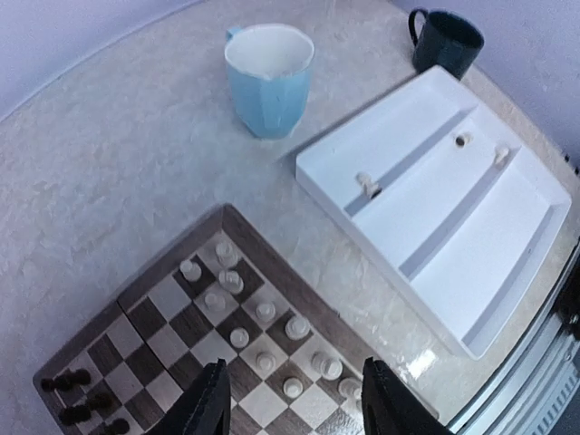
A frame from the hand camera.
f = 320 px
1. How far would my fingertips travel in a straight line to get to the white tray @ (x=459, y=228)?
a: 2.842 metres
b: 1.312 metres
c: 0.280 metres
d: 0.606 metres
c
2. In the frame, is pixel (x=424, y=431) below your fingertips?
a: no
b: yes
b
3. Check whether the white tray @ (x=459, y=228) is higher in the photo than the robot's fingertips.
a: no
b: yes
b
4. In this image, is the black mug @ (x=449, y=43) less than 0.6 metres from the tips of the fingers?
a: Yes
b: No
a
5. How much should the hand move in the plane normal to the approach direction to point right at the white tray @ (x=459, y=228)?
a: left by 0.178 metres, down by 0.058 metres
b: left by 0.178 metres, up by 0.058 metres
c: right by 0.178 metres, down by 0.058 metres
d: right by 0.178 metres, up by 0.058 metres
c
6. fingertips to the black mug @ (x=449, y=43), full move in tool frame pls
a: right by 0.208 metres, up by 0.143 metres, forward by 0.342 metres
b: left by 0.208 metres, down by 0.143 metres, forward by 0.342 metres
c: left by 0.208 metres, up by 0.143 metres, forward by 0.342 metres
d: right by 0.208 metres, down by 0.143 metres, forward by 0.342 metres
a
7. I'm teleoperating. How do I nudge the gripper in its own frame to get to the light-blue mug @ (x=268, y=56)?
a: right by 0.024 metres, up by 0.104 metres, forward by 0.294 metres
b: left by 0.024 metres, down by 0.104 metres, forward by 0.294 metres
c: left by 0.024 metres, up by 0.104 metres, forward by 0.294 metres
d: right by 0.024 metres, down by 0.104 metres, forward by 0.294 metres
c
